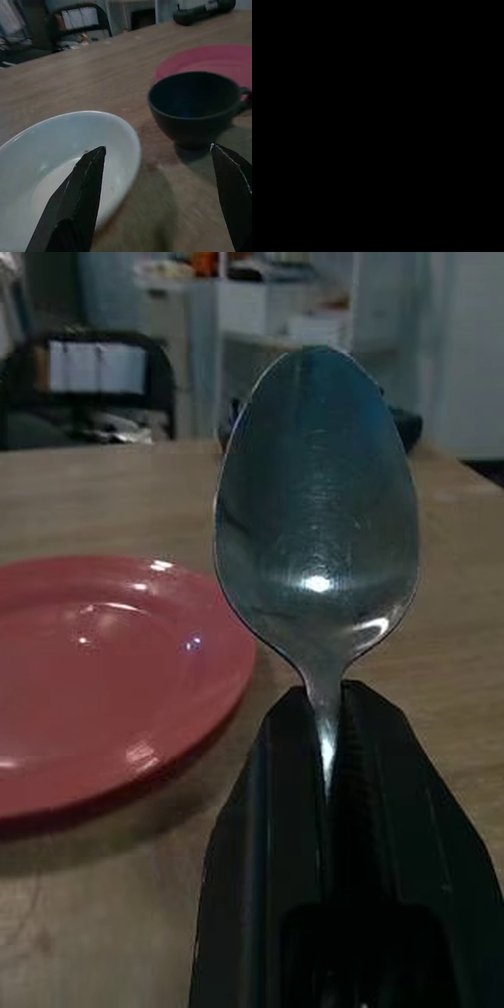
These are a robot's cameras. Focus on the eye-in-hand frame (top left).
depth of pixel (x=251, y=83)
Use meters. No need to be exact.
0.32

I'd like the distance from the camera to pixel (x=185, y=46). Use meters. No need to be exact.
0.51

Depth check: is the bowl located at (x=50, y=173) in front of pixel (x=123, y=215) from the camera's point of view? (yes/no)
no

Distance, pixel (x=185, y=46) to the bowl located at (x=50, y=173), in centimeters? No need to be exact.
42

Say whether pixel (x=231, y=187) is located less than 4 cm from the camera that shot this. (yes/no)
no

